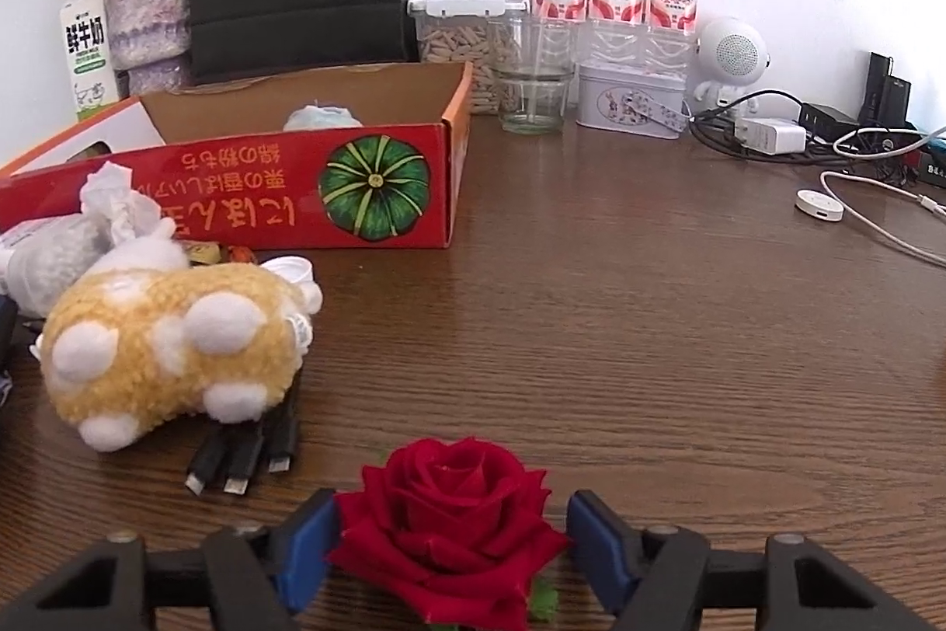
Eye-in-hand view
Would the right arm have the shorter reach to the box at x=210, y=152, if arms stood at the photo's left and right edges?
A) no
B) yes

A

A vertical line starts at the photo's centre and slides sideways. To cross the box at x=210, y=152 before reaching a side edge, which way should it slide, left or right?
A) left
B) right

A

